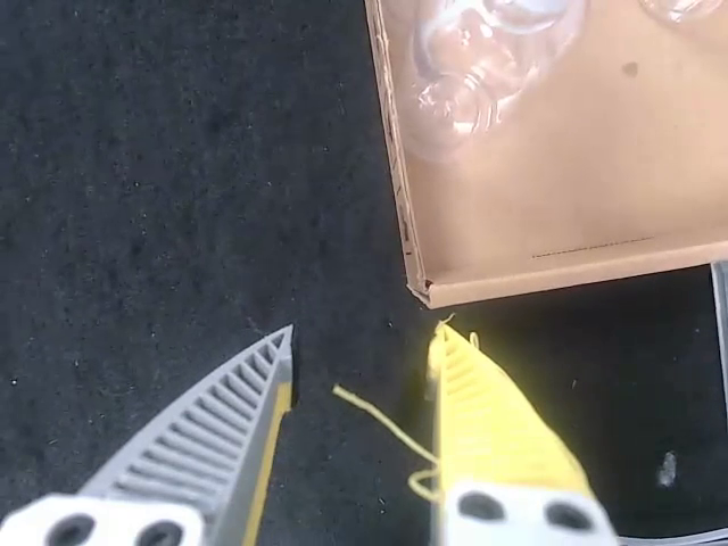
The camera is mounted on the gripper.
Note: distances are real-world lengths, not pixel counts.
Checking: how far is the spot at 215,507 from the spot at 143,339? 14.5 cm
Need to know if the spot at 389,435 is further from the camera than the spot at 191,480. (Y/N) Y
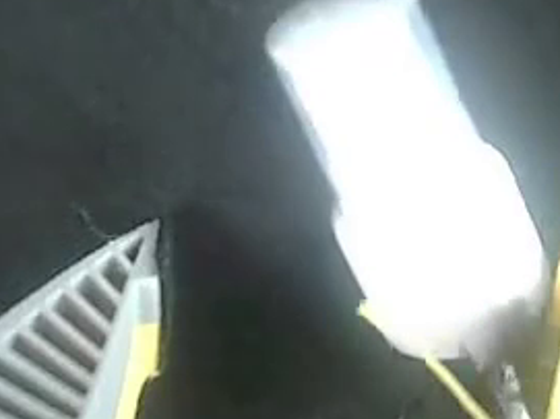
Checking: how far is the spot at 1,100 from the spot at 11,23? 1.1 cm
Need to know if the spot at 89,413 is further from the camera than the spot at 94,261. (Y/N) N
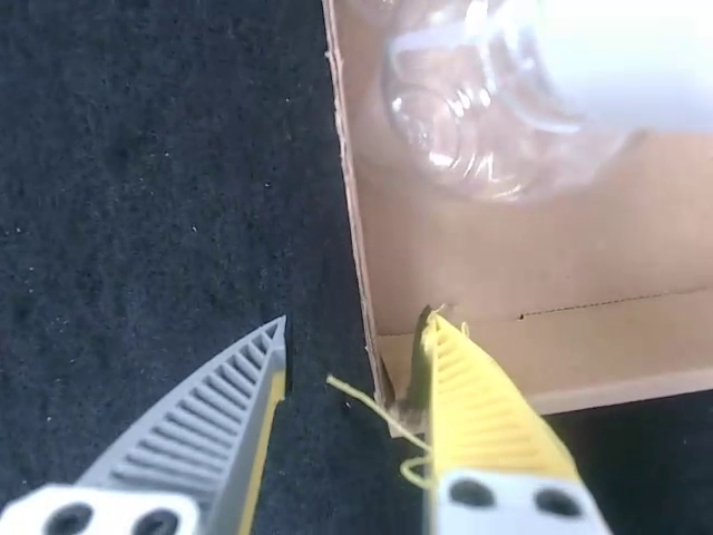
Checking: how far is the spot at 353,359 from the spot at 663,222? 10.7 cm
Need to know if the spot at 206,383 is further from the camera than the spot at 418,233. (Y/N) N
